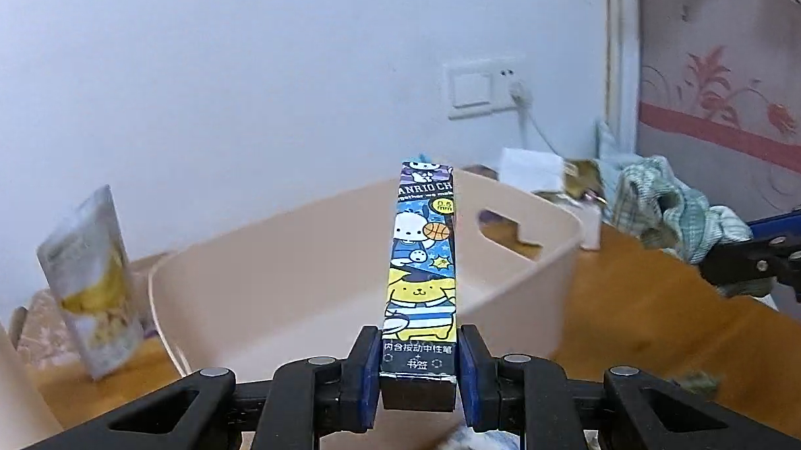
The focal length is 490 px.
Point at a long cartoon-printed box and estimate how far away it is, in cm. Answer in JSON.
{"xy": [418, 372], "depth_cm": 12.4}
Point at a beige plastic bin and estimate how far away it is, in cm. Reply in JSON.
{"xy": [272, 292], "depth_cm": 41.9}
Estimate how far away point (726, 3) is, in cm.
66.4
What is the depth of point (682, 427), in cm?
7.8
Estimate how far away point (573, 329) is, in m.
0.425
